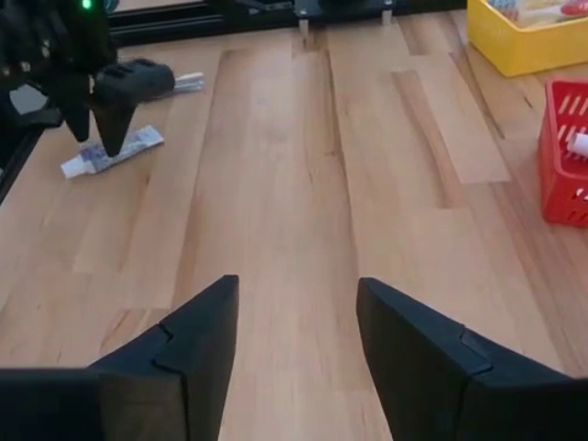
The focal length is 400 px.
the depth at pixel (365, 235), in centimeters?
31.2 centimeters
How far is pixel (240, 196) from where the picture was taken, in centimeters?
34.8 centimeters
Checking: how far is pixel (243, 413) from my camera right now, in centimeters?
23.6 centimeters
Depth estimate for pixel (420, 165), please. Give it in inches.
14.0 inches
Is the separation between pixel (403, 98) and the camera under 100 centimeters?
yes
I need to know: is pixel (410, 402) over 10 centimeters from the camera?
no
